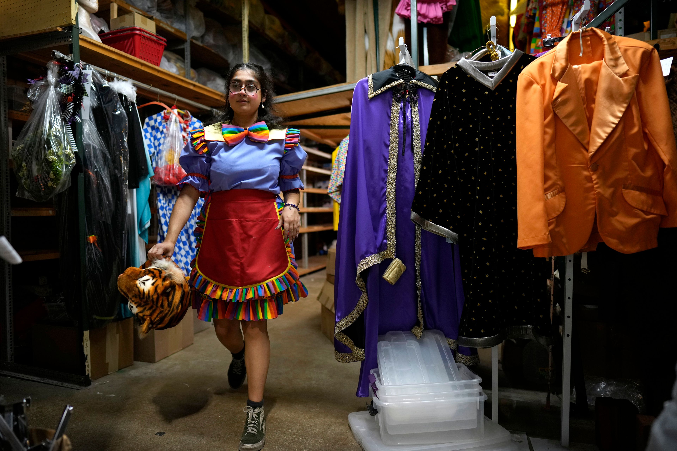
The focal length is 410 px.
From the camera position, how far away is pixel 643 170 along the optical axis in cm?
138

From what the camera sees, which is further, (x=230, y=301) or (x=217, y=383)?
(x=217, y=383)

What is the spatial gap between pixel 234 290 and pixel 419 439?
3.06 feet

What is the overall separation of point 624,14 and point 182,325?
3414mm

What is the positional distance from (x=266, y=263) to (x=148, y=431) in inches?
34.8

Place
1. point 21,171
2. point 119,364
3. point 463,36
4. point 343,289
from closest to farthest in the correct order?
point 343,289, point 21,171, point 119,364, point 463,36

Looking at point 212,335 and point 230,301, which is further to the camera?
point 212,335

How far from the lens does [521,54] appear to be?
62.7 inches

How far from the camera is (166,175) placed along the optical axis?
2.87 meters

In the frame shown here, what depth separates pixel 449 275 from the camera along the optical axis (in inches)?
68.9

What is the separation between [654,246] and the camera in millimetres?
1391

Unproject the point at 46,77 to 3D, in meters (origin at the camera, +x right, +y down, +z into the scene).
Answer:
(-1.54, -0.78, 2.18)

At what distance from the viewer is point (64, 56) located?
2197mm

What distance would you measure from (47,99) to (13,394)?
1.54m

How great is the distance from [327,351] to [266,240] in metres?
1.36

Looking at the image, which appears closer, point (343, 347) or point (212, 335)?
point (343, 347)

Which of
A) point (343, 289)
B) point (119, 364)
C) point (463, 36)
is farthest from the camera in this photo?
point (463, 36)

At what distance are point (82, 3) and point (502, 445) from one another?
3.16 metres

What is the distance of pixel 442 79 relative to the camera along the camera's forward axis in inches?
65.1

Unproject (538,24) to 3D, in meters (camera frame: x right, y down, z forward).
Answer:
(1.39, -1.39, 2.87)

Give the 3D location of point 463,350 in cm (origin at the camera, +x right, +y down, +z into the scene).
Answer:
(52, 52, 173)

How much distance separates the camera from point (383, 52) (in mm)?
3111

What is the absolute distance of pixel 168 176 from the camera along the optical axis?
2873 mm
